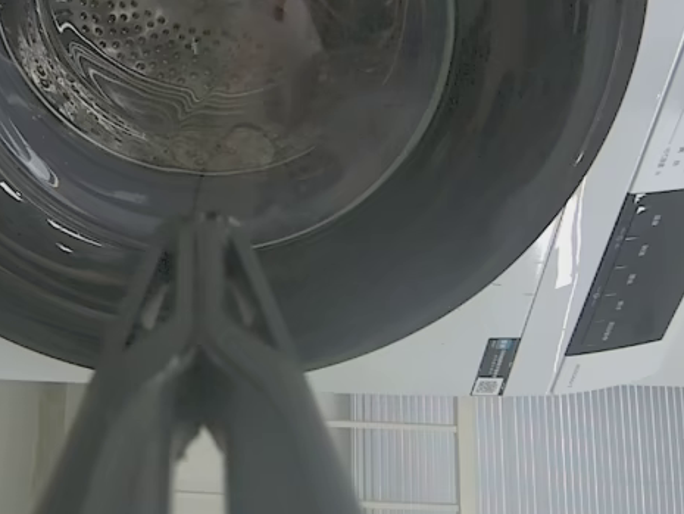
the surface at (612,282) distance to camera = 585 mm
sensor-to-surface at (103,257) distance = 496 mm
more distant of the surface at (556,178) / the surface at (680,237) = the surface at (680,237)
